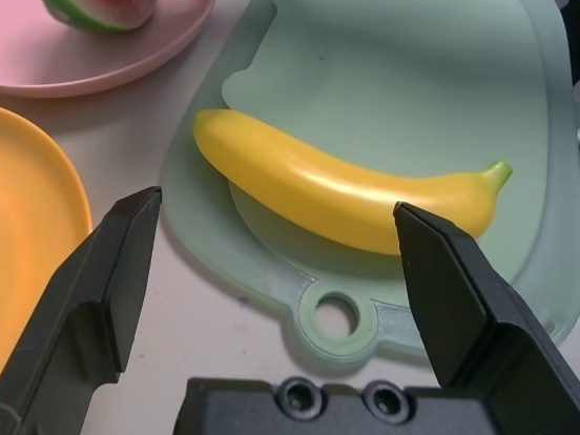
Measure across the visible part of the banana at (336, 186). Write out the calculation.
True size ~ 13.8 cm
Edge pixels: (210, 163), (492, 216)
Apparent size = sqrt((492 - 210)**2 + (216 - 163)**2) = 287 px
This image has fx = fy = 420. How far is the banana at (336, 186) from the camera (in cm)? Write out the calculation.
Distance = focal length * true size / apparent size = 420 * 13.8 / 287 = 20.2 cm
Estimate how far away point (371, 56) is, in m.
0.28
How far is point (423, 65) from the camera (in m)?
0.28
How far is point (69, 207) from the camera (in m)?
0.20
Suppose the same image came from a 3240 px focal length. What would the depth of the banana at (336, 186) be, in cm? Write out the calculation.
Distance = focal length * true size / apparent size = 3240 * 13.8 / 287 = 155.8 cm
